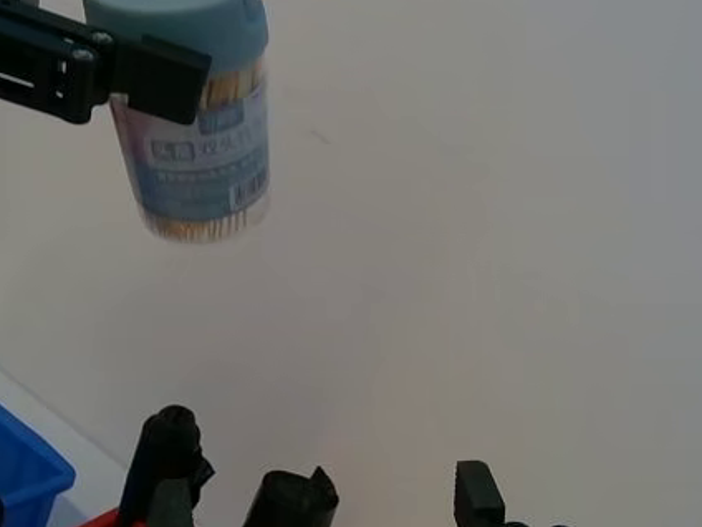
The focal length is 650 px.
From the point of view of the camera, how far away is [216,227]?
0.22 m

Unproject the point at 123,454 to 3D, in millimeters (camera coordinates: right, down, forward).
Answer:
(-211, 177, 587)

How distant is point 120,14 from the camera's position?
0.16 metres

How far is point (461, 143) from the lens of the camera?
0.45 m

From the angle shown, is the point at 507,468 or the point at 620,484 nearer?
the point at 620,484

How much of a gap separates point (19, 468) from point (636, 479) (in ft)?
1.39

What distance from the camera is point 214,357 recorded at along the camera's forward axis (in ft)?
1.77

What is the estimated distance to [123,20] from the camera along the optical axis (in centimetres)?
16.3

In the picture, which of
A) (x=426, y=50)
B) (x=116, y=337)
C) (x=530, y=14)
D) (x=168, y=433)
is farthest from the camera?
(x=116, y=337)

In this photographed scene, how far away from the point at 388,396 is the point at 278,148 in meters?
0.21

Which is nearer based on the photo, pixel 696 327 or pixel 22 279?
pixel 696 327

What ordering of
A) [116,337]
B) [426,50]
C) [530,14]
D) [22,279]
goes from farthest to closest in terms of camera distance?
[22,279], [116,337], [426,50], [530,14]

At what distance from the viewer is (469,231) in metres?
0.45

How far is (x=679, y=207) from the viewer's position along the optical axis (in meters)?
0.39

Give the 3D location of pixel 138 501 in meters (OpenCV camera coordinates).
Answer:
(-0.132, 0.147, 0.392)

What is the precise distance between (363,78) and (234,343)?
23.2 cm

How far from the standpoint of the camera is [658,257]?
1.308 feet

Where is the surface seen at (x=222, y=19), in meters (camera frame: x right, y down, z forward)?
(-0.034, -0.064, 0.171)

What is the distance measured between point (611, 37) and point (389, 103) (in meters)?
0.14

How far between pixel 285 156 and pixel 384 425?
0.707ft

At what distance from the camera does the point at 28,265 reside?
24.69 inches

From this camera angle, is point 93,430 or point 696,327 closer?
point 696,327

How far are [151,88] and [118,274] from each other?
446 millimetres
